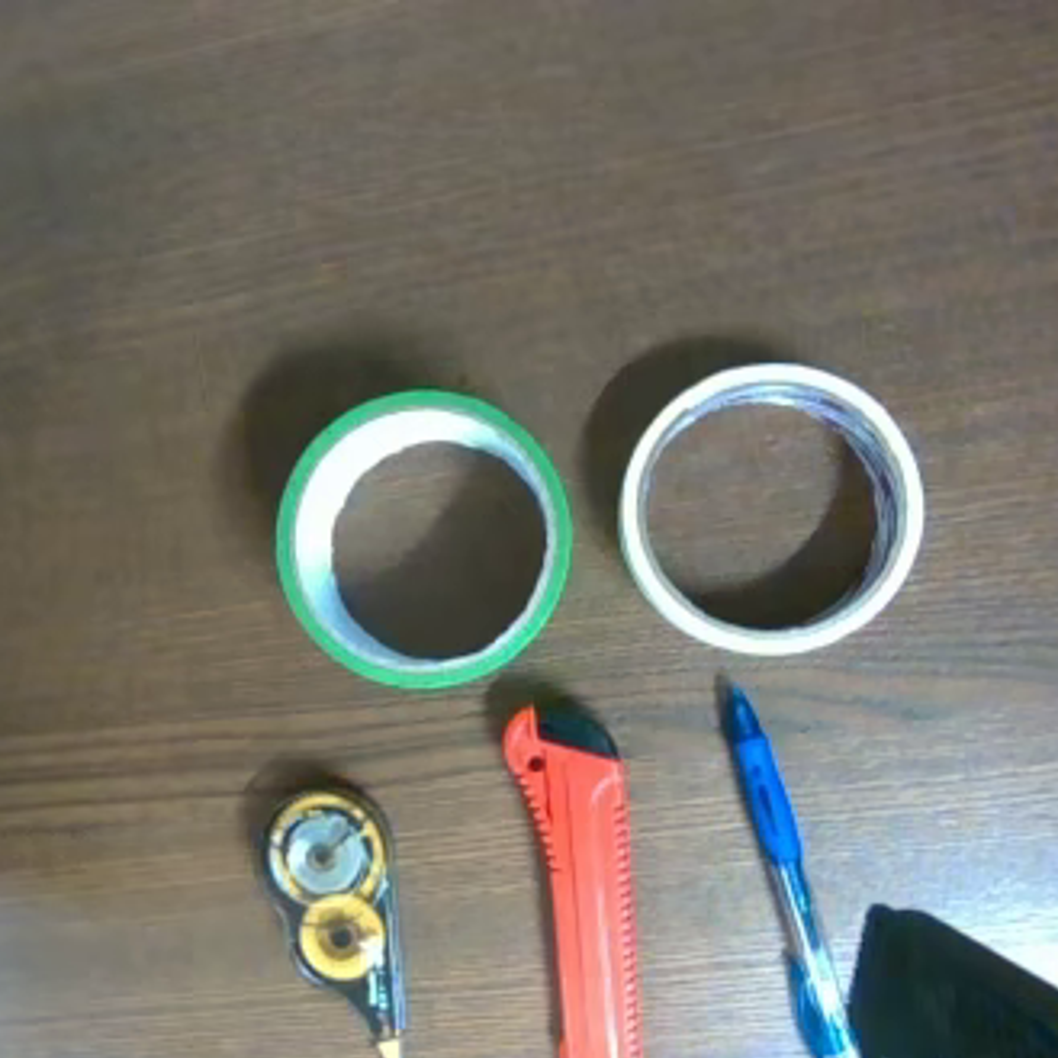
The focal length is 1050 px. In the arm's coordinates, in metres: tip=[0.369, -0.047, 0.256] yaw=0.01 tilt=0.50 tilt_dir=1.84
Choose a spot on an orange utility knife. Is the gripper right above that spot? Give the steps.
Orange utility knife: at (567, 766)
Going straight down, the gripper lands at: (501, 722)
Error right in the image ~ 0.022 m
Error up in the image ~ -0.013 m
Image right, in the arm's axes = (cos(yaw), sin(yaw)) = (cos(0.01), sin(0.01)) = (1.000, 0.010)
Image up, in the arm's axes = (-sin(yaw), cos(yaw)) = (-0.010, 1.000)
Move = error right * image right + error up * image up = 0.022 * (1.000, 0.010) + (-0.013) * (-0.010, 1.000) = (0.022, -0.013) m
New position = tip + move = (0.369, -0.047) + (0.022, -0.013) = (0.391, -0.060) m
Length of the move = sqrt(0.022**2 + (-0.013)**2) = 0.026 m
Lined up (within 0.02 m)? 0.026 >= 0.02, so no
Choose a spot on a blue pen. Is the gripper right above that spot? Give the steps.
Blue pen: at (818, 985)
Going straight down, the gripper lands at: (501, 722)
Error right in the image ~ 0.102 m
Error up in the image ~ -0.083 m
Image right, in the arm's axes = (cos(yaw), sin(yaw)) = (cos(0.01), sin(0.01)) = (1.000, 0.010)
Image up, in the arm's axes = (-sin(yaw), cos(yaw)) = (-0.010, 1.000)
Move = error right * image right + error up * image up = 0.102 * (1.000, 0.010) + (-0.083) * (-0.010, 1.000) = (0.103, -0.082) m
New position = tip + move = (0.369, -0.047) + (0.103, -0.082) = (0.472, -0.129) m
Length of the move = sqrt(0.103**2 + (-0.082)**2) = 0.132 m
Lined up (within 0.02 m)? 0.132 >= 0.02, so no
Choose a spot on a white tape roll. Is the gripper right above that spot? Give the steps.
White tape roll: at (795, 387)
Going straight down, the gripper lands at: (501, 722)
Error right in the image ~ 0.094 m
Error up in the image ~ 0.107 m
Image right, in the arm's axes = (cos(yaw), sin(yaw)) = (cos(0.01), sin(0.01)) = (1.000, 0.010)
Image up, in the arm's axes = (-sin(yaw), cos(yaw)) = (-0.010, 1.000)
Move = error right * image right + error up * image up = 0.094 * (1.000, 0.010) + 0.107 * (-0.010, 1.000) = (0.093, 0.108) m
New position = tip + move = (0.369, -0.047) + (0.093, 0.108) = (0.462, 0.061) m
Length of the move = sqrt(0.093**2 + 0.108**2) = 0.143 m
Lined up (within 0.02 m)? 0.143 >= 0.02, so no
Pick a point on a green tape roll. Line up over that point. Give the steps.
Green tape roll: at (410, 419)
Going straight down, the gripper lands at: (501, 722)
Error right in the image ~ -0.026 m
Error up in the image ~ 0.096 m
Image right, in the arm's axes = (cos(yaw), sin(yaw)) = (cos(0.01), sin(0.01)) = (1.000, 0.010)
Image up, in the arm's axes = (-sin(yaw), cos(yaw)) = (-0.010, 1.000)
Move = error right * image right + error up * image up = -0.026 * (1.000, 0.010) + 0.096 * (-0.010, 1.000) = (-0.027, 0.096) m
New position = tip + move = (0.369, -0.047) + (-0.027, 0.096) = (0.342, 0.049) m
Length of the move = sqrt((-0.027)**2 + 0.096**2) = 0.100 m
Already lined up (within 0.02 m)? 0.100 >= 0.02, so no
